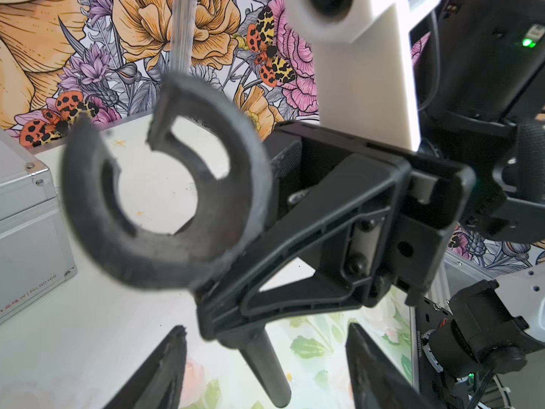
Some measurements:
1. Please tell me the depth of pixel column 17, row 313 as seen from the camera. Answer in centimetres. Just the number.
28.0
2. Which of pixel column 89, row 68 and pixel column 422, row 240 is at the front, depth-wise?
pixel column 422, row 240
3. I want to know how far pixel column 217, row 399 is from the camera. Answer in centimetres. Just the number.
28.7
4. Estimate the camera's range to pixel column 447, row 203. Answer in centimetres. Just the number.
9.6
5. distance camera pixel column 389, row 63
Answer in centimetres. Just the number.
9.4
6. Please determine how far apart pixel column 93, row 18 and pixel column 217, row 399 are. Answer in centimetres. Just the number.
62.1
